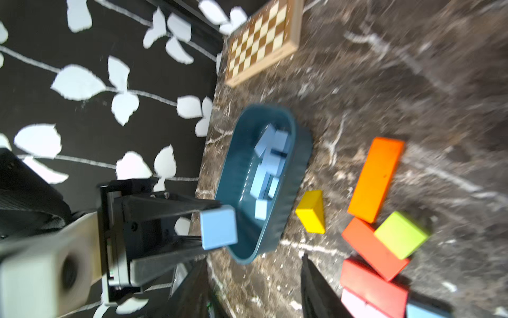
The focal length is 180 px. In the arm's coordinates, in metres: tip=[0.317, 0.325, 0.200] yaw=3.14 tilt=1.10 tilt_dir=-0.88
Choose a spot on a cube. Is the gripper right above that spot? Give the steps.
Cube: at (401, 234)
Spot straight below the gripper: (373, 243)
Gap right in the picture ≈ 0.029 m
Gap up in the picture ≈ 0.010 m
Picture right, in the arm's axes = (cos(yaw), sin(yaw)) = (cos(3.14), sin(3.14)) = (-1.000, 0.002)
Picture up, in the arm's axes = (-sin(yaw), cos(yaw)) = (-0.002, -1.000)
Move = gap right × picture right + gap up × picture up = 0.029 × (-1.000, 0.002) + 0.010 × (-0.002, -1.000) = (-0.029, -0.010) m
Goal = tip + move = (0.317, 0.325) + (-0.029, -0.010) = (0.288, 0.315) m
Distance to move = √((-0.029)² + (-0.010)²) = 0.031 m
Lined up (within 0.02 m)? 0.031 ≥ 0.02, so no
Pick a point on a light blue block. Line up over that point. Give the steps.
Light blue block: at (219, 234)
Spot straight below the gripper: (373, 243)
Gap right in the picture ≈ -0.069 m
Gap up in the picture ≈ 0.010 m
Picture right, in the arm's axes = (cos(yaw), sin(yaw)) = (cos(3.14), sin(3.14)) = (-1.000, 0.002)
Picture up, in the arm's axes = (-sin(yaw), cos(yaw)) = (-0.002, -1.000)
Move = gap right × picture right + gap up × picture up = -0.069 × (-1.000, 0.002) + 0.010 × (-0.002, -1.000) = (0.069, -0.010) m
Goal = tip + move = (0.317, 0.325) + (0.069, -0.010) = (0.386, 0.315) m
Distance to move = √(0.069² + (-0.010)²) = 0.070 m
Already lined up (within 0.02 m)? 0.070 ≥ 0.02, so no
